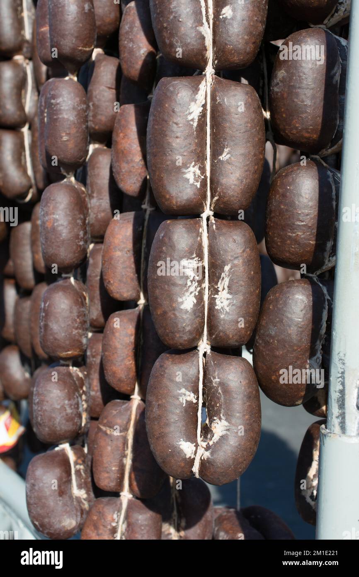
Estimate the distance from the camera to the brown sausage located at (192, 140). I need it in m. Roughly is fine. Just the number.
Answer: 0.68
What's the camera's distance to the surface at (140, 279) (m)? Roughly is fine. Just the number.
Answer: 0.78
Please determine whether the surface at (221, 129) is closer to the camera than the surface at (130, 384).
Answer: yes
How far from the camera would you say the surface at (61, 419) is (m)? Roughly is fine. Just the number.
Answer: 0.83
